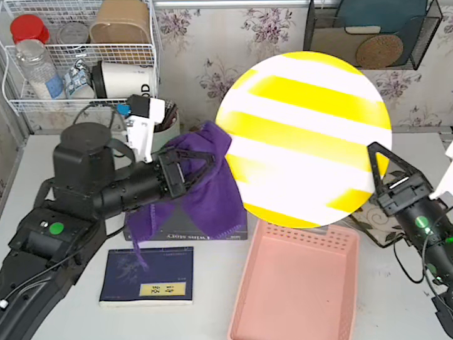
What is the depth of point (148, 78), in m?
0.952
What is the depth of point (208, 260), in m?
0.993
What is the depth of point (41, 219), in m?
0.507
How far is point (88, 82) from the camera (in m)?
0.940
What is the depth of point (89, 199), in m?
0.517
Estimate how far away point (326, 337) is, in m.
0.870
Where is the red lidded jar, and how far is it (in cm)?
(24, 27), 93.7 cm
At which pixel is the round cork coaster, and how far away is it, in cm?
(376, 51), 98.8 cm
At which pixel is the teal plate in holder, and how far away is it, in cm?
(394, 10), 96.6 cm
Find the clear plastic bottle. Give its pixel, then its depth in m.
(35, 71), 0.933 m
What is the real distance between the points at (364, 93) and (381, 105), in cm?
2.8
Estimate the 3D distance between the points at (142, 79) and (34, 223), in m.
0.507
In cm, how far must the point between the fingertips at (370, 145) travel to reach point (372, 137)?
1.2
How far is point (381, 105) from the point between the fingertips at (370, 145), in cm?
5.6
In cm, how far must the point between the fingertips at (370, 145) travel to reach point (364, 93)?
7.3
